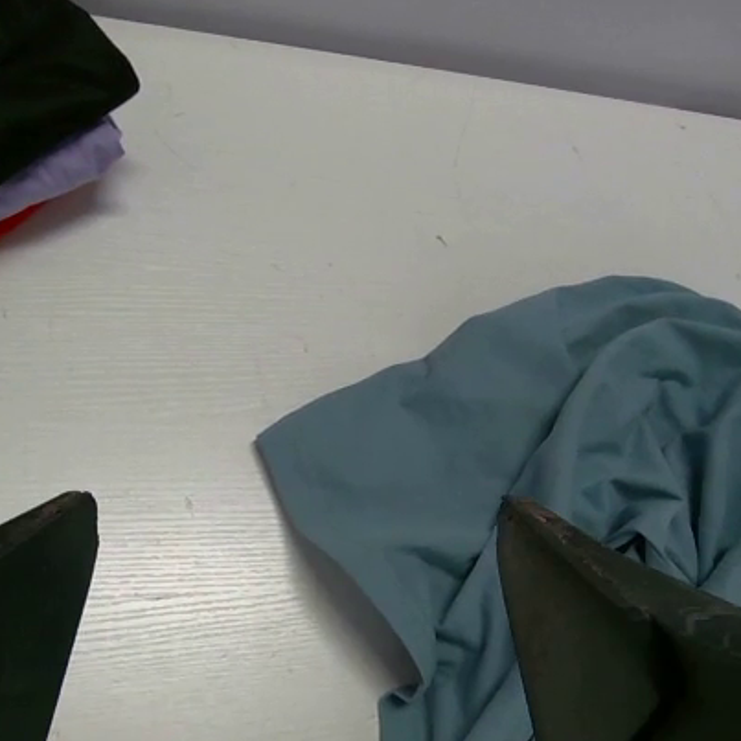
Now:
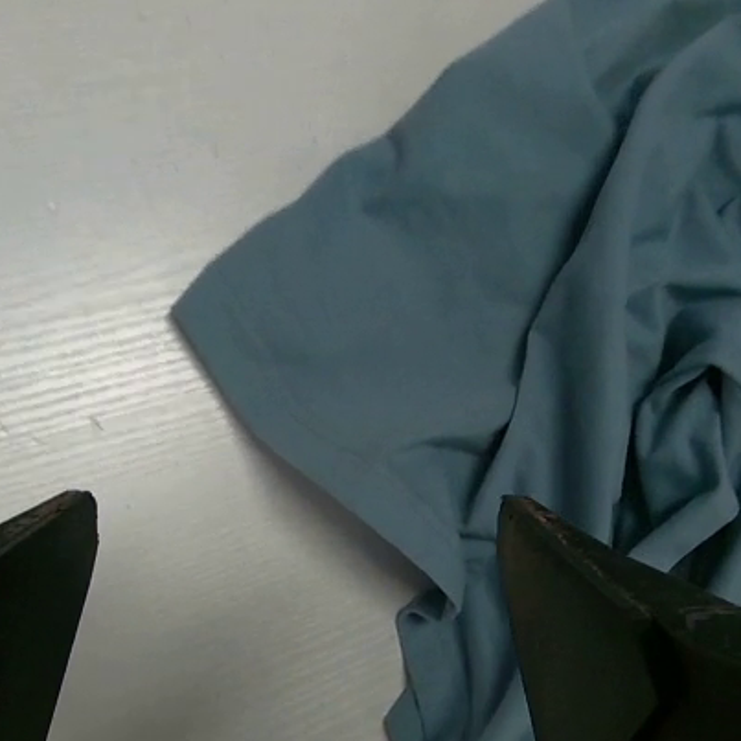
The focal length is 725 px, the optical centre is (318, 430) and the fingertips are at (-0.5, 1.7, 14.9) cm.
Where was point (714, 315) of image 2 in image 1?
[646, 505]
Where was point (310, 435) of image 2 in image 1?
[335, 532]
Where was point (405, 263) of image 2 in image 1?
[423, 439]
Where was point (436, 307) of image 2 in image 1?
[441, 471]
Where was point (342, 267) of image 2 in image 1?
[378, 433]
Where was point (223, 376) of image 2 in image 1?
[282, 486]
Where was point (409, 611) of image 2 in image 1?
[389, 694]
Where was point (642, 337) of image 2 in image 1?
[590, 512]
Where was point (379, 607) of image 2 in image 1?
[366, 688]
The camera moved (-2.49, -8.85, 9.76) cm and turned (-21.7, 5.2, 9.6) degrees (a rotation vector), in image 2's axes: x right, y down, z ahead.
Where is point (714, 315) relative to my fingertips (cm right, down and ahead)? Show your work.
Same point in image 1: (646, 505)
Lens distortion: small
With the camera's turn undone = (646, 505) rotated by (21.7, -5.2, -9.6) degrees = (567, 176)
Shift in x = 567 - 714 = -147 px
Pixels from centre = 567 - 318 = 249 px
Depth = (focal length × move right - pixels from centre × move ahead) / shift = (725 × (-2.49) - 249 × 9.76) / (-147) = (-1805.25 - 2430.24) / (-147) = -4235.49 / (-147) = 28.8 cm
Right of the camera ≈ 15.9 cm
Down from the camera ≈ -4.6 cm
From the fingertips = (right, down, depth) - fingertips = (15.9, -4.6, 28.8) - (-0.5, 1.7, 14.9) = (16.4, -6.3, 13.9) cm
Is that point where the fingertips would close? no
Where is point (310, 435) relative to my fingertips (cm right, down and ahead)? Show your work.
Same point in image 1: (335, 532)
Lens distortion: small
With the camera's turn undone = (335, 532) rotated by (21.7, -5.2, -9.6) degrees = (262, 256)
Shift in y = 256 - 435 = -179 px
Pixels from centre = 256 - 430 = -174 px
Depth = (focal length × move down - pixels from centre × move ahead) / shift = (725 × (-8.85) - (-174) × 9.76) / (-179) = (-6416.25 - (-1698.24)) / (-179) = -4718.01 / (-179) = 26.4 cm
Right of the camera = (x - centre x) × depth / focal length = (310 - 318) × 26.4 / 725 = -0.3 cm
Down from the camera = (y - centre y) × depth / focal length = (435 - 430) × 26.4 / 725 = 0.2 cm
From the fingertips = (right, down, depth) - fingertips = (-0.3, 0.2, 26.4) - (-0.5, 1.7, 14.9) = (0.2, -1.5, 11.5) cm
Is that point where the fingertips would close? no
